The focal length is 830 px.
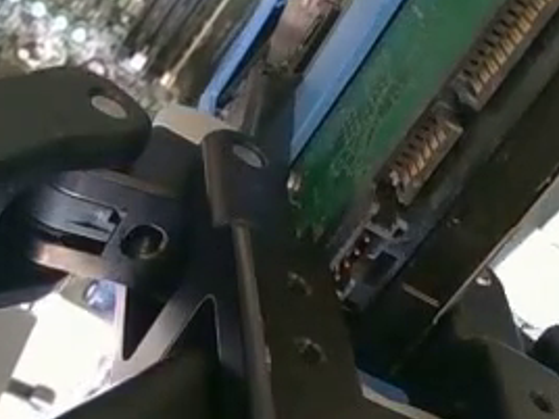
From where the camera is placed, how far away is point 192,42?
0.486m

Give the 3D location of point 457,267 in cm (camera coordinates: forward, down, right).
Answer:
(11.3, 0.8, 2.4)

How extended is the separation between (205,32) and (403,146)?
38.9 centimetres

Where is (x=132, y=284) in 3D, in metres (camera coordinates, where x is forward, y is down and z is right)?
(0.109, 0.010, -0.019)

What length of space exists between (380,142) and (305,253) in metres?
0.023

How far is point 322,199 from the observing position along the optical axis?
0.123 metres

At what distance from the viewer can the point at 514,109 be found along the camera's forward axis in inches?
4.04

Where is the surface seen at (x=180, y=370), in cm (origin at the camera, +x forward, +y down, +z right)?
(8.5, 1.6, -1.0)

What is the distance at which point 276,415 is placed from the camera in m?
0.075

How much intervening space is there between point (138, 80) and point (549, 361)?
16.24 inches

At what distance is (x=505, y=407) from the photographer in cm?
9.4

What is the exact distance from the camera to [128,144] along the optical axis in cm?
10.6

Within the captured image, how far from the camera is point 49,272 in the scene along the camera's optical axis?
0.105 meters

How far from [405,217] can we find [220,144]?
2.7cm

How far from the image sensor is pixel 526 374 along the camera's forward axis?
0.334 feet

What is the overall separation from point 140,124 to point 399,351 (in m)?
0.048

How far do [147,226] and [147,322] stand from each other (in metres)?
0.013

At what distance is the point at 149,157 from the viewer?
4.42 inches
